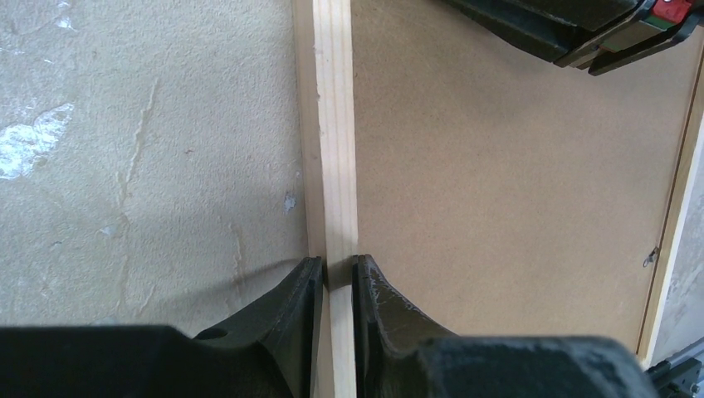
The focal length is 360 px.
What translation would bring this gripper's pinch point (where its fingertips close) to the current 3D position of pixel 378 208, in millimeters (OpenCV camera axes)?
(18, -22, 18)

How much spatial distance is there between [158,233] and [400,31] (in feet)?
0.409

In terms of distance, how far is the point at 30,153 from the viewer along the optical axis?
10.7 cm

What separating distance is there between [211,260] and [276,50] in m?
0.085

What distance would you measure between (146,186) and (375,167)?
90mm

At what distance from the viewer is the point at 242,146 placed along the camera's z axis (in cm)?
13.6

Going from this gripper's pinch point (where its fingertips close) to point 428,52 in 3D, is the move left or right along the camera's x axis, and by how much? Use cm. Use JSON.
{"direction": "right", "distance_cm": 4.0}

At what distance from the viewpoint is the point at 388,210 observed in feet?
0.554

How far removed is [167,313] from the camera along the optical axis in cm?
13.7

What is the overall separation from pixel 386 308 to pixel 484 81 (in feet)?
0.447

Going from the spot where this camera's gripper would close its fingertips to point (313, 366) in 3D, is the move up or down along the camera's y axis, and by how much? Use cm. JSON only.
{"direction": "down", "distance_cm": 2.8}

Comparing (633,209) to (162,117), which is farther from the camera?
(633,209)

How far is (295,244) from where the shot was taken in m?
0.156

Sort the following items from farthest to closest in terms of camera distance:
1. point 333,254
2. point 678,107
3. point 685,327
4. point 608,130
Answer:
1. point 685,327
2. point 678,107
3. point 608,130
4. point 333,254

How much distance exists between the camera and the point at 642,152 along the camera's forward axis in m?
0.263

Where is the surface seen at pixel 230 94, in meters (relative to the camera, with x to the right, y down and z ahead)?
(-0.046, -0.039, 0.130)

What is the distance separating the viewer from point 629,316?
323 mm

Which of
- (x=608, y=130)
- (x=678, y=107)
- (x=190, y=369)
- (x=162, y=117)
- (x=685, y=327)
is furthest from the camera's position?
(x=685, y=327)

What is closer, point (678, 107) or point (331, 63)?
point (331, 63)

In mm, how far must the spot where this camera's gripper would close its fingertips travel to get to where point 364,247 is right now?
23

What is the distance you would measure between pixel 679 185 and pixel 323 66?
1.103 feet

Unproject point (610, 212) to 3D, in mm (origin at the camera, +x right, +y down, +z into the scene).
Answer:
(189, 8, 263)

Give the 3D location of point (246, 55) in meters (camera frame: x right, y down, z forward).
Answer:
(-0.040, -0.054, 0.130)

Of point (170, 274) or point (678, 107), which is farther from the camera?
point (678, 107)

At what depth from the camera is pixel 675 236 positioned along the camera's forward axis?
1.032ft

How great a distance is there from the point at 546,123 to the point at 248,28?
169 mm

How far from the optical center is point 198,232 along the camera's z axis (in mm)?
136
